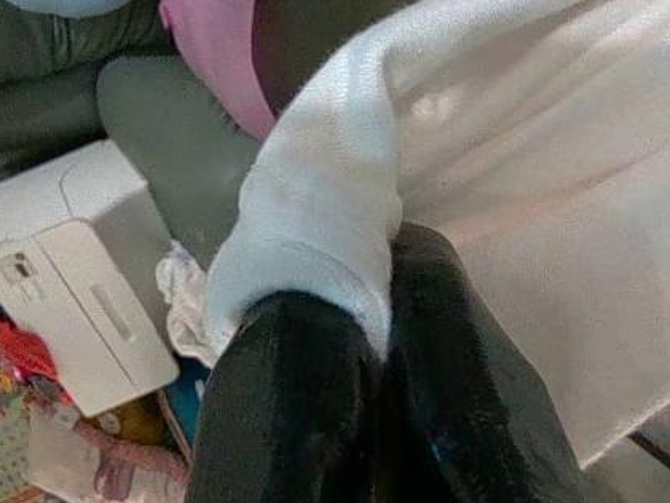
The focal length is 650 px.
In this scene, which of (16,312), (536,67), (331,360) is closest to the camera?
(331,360)

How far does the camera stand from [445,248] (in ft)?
0.274

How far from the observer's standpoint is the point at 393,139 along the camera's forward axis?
0.273 feet

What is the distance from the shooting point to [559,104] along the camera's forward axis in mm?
106

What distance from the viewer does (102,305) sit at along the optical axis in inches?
41.93

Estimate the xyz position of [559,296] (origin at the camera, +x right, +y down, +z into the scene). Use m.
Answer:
(0.035, 0.007, 0.104)

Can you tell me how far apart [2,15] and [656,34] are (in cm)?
102.5

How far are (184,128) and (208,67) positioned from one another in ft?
0.312

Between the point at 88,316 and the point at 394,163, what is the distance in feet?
3.505

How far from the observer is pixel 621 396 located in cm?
10.0

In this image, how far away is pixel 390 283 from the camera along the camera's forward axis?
73 millimetres

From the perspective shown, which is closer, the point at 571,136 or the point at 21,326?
the point at 571,136

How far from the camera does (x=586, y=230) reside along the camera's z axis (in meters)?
0.108

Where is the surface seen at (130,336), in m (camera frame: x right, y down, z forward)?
(-0.356, 0.146, 1.119)

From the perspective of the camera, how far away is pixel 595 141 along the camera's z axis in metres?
0.108

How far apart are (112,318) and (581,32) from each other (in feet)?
3.536

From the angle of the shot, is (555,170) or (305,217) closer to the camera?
(305,217)

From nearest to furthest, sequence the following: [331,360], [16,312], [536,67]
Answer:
1. [331,360]
2. [536,67]
3. [16,312]

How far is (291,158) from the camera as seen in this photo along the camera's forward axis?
0.079m

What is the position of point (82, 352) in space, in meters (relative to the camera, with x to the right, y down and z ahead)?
(-0.426, 0.169, 1.084)

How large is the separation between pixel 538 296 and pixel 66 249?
3.252 ft

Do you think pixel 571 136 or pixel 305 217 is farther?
pixel 571 136
